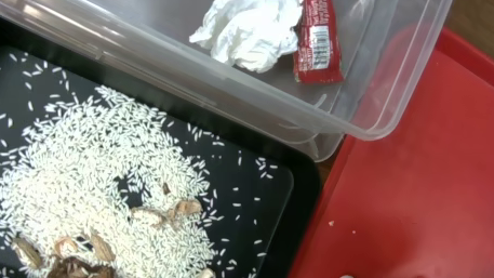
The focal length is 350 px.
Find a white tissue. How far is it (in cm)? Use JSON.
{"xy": [247, 31], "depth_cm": 26.0}
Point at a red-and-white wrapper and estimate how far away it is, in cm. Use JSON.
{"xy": [318, 55], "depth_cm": 28.0}
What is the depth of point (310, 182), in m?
0.282
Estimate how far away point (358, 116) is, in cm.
30.0
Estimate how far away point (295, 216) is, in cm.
29.3
